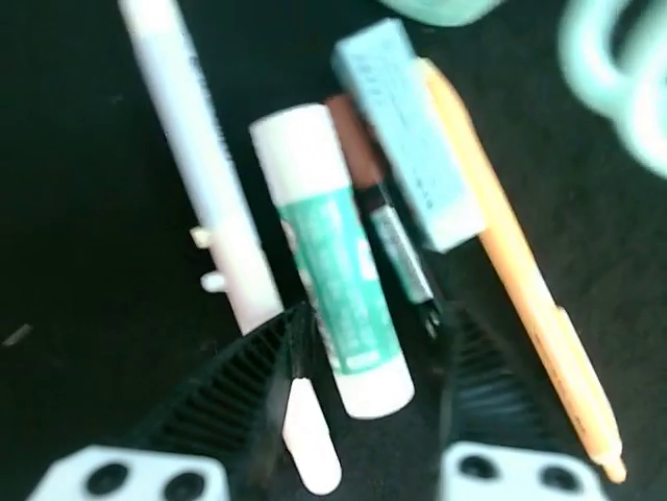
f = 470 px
[request] Tell me the distance from the camera to the brown pen at (x=360, y=157). Measure in m. Format: JSON
[reply] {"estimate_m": 0.144}
[request] What distance is there between the orange pen at (x=520, y=302) and the pale blue eraser at (x=412, y=135), in m? Format: JSON
[reply] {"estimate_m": 0.066}
[request] The white pen at (x=198, y=157) — depth, in m? Format: JSON
[reply] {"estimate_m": 0.136}
